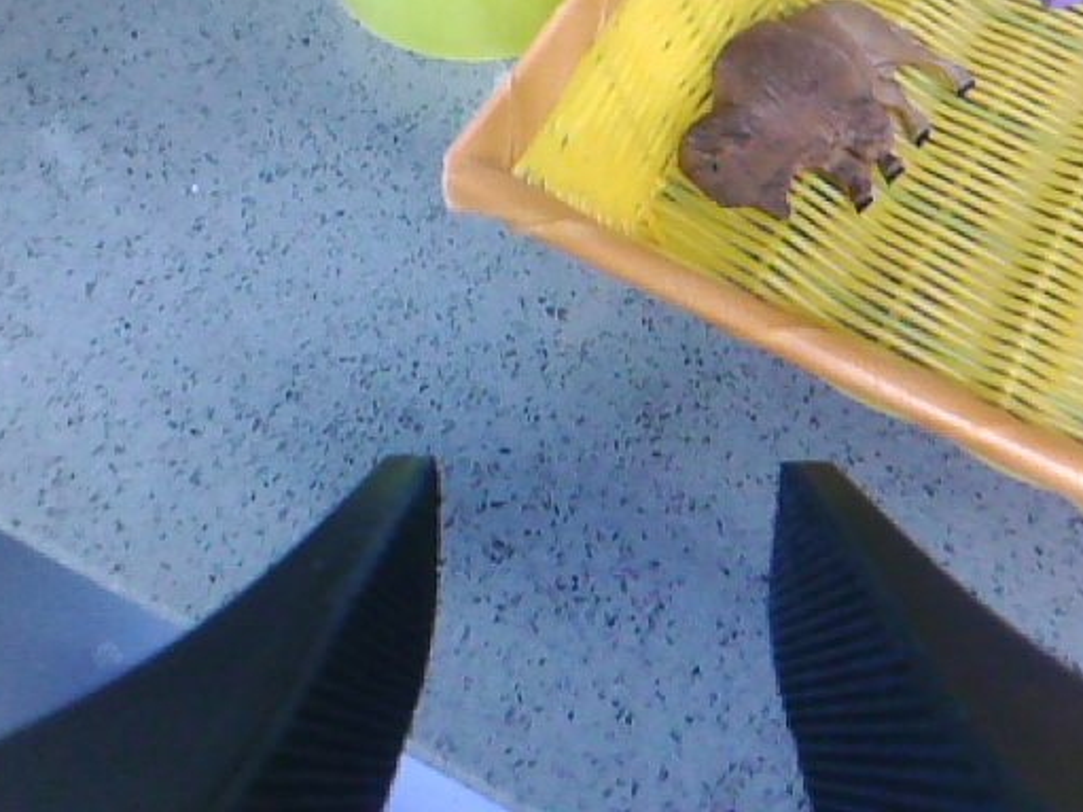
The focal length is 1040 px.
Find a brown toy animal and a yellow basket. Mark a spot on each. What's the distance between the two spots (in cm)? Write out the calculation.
Brown toy animal: pixel (810, 96), depth ~ 28.7 cm
Yellow basket: pixel (1064, 293), depth ~ 29.3 cm
Offset across the image ~ 9.0 cm
Depth offset = 29.3 - 28.7 = 0.6 cm
Straight-line distance = sqrt(offset across the image**2 + depth offset**2) = sqrt(9.0**2 + 0.6**2) = 9.0 cm
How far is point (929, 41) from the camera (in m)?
0.34
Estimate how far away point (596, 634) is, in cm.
25.7
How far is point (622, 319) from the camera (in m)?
0.30
